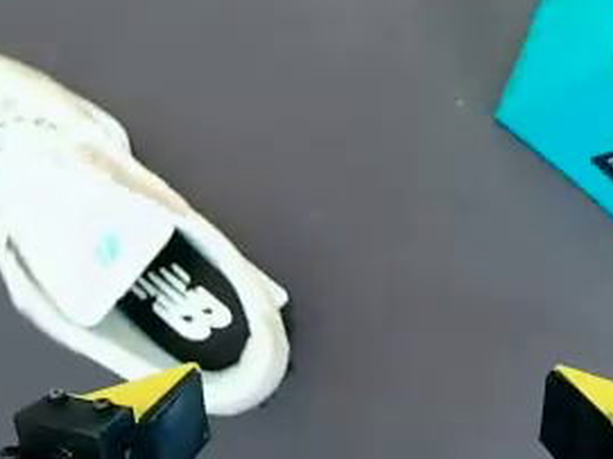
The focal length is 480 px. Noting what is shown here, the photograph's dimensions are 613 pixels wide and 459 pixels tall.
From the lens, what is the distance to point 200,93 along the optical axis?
1.023ft

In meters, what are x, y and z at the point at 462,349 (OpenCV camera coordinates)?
(0.117, 0.094, 0.344)

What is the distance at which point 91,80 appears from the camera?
29.5 cm

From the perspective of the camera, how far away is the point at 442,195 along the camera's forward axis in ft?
1.143

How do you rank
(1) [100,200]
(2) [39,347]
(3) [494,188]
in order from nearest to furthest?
(1) [100,200]
(2) [39,347]
(3) [494,188]

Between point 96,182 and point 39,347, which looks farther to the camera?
point 39,347

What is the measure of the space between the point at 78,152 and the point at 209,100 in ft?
0.402

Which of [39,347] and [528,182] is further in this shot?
[528,182]

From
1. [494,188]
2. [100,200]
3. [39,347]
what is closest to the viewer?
[100,200]

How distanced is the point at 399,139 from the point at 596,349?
27.3 centimetres

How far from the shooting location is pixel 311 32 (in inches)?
13.11

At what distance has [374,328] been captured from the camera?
33.0 centimetres

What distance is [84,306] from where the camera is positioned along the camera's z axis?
0.203m

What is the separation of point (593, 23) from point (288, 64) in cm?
22.4

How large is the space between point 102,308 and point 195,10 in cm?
22.2

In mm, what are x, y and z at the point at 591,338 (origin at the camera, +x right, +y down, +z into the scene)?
(259, 105, 376)

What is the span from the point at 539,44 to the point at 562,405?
1.148 feet

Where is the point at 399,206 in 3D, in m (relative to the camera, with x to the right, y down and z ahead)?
(0.067, -0.016, 0.340)

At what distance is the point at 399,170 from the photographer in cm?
34.2

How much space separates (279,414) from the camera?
1.018 ft

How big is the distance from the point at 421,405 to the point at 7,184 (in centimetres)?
30.8

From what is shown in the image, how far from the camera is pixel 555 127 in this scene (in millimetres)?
327

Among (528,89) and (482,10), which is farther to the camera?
(482,10)
